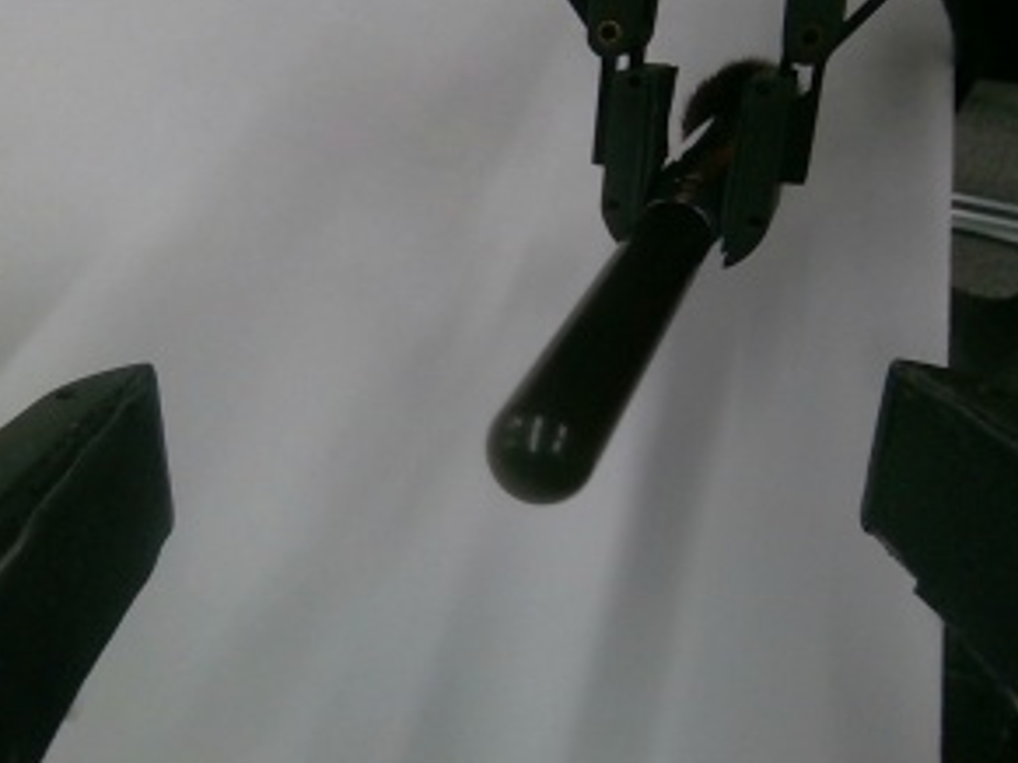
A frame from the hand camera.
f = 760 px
> How far does the black handle near x=554, y=425 lie from the point of view of this shot? I need it in cm. Roughly is fine.
about 11 cm
